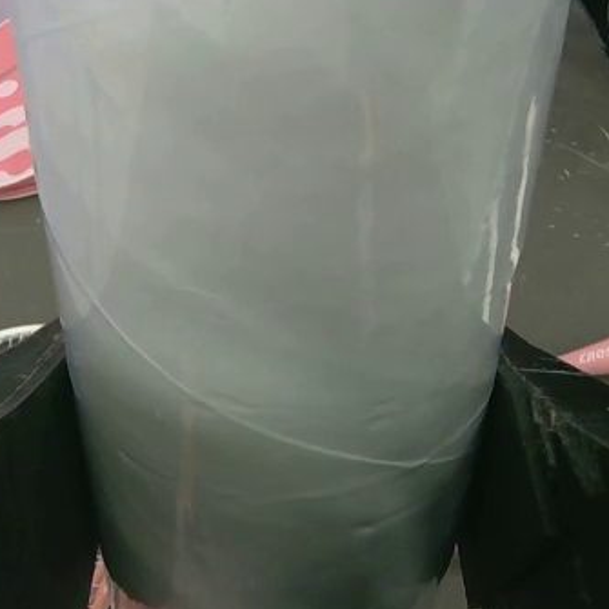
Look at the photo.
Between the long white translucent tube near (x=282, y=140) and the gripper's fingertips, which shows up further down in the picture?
The gripper's fingertips

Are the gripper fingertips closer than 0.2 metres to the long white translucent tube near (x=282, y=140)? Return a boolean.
True

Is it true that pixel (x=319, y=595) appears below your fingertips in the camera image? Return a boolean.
True

